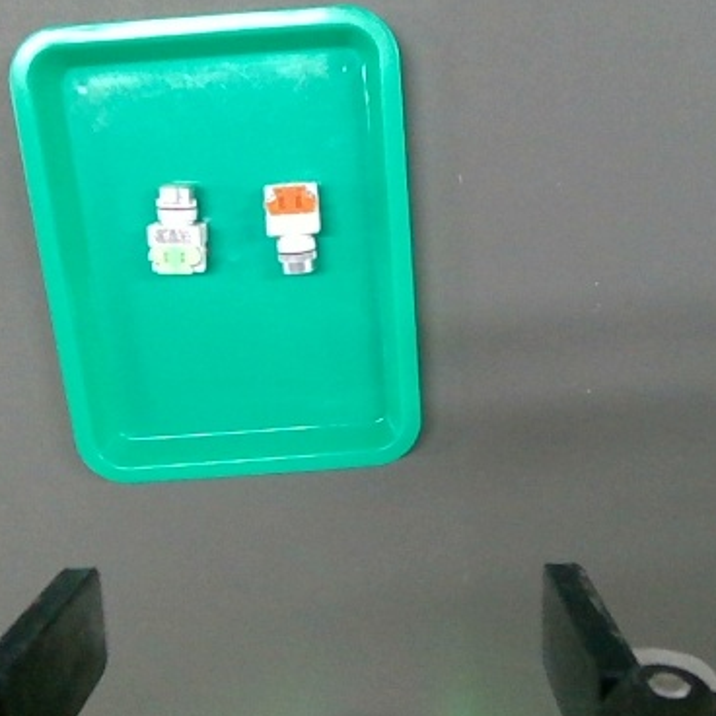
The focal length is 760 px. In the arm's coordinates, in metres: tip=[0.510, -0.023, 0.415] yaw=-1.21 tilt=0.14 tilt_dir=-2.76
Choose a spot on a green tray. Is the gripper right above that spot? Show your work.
Green tray: at (232, 370)
Where the gripper would land: (358, 288)
Gap right in the image ≈ -0.100 m
Gap up in the image ≈ -0.064 m
Image right, in the arm's axes = (cos(yaw), sin(yaw)) = (cos(-1.21), sin(-1.21)) = (0.353, -0.936)
Image up, in the arm's axes = (-sin(yaw), cos(yaw)) = (0.936, 0.353)
Move = gap right × image right + gap up × image up = -0.100 × (0.353, -0.936) + (-0.064) × (0.936, 0.353) = (-0.095, 0.071) m
Target = tip + move = (0.510, -0.023) + (-0.095, 0.071) = (0.415, 0.048) m
Length of the move = √((-0.095)² + 0.071²) = 0.119 m
Lined up (within 0.02 m)? 0.119 ≥ 0.02, so no
